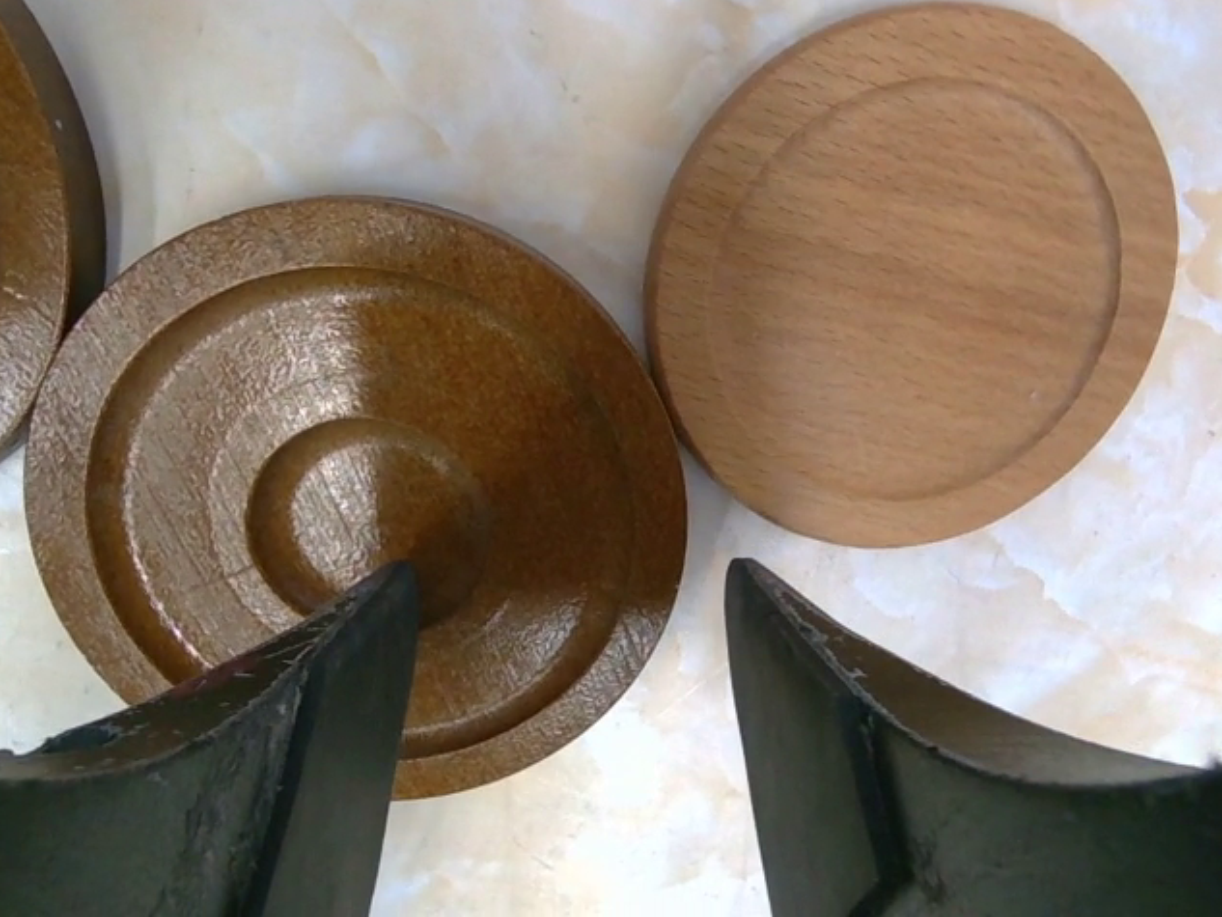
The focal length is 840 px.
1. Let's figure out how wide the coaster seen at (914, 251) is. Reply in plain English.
A grasp on the coaster seen at (914, 251) requires a jaw opening of about 8.8 cm.
